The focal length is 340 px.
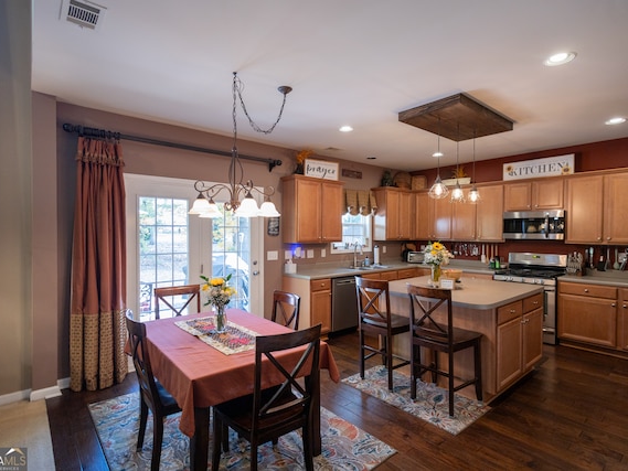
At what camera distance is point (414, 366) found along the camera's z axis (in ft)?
9.97

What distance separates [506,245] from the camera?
5640 millimetres

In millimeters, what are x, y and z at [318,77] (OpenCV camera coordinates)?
(33, -1255, 2700)

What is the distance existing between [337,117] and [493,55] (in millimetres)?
1631

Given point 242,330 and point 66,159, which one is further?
point 66,159

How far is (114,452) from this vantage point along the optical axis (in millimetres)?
2284

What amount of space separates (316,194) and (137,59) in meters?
2.97

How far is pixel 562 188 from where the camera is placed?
4.83 metres

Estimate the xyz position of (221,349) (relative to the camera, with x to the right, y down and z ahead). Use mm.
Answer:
(-599, 732, 2178)

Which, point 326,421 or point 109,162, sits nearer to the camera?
point 326,421

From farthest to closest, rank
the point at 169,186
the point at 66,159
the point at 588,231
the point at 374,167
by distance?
the point at 374,167 → the point at 588,231 → the point at 169,186 → the point at 66,159

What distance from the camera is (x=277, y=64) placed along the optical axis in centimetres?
248

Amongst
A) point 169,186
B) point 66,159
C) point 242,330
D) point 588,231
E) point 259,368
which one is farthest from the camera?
point 588,231

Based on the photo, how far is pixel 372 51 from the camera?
231cm

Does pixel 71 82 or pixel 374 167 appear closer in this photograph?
pixel 71 82

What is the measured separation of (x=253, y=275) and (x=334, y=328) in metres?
1.38

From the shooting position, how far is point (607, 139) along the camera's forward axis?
179 inches

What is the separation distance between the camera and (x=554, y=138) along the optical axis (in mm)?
4468

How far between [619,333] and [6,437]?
612cm

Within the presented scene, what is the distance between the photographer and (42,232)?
299cm

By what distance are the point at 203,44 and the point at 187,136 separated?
1913 mm

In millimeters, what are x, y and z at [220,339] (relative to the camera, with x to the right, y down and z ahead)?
(-658, 726, 2365)

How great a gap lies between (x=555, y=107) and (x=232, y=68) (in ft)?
10.1
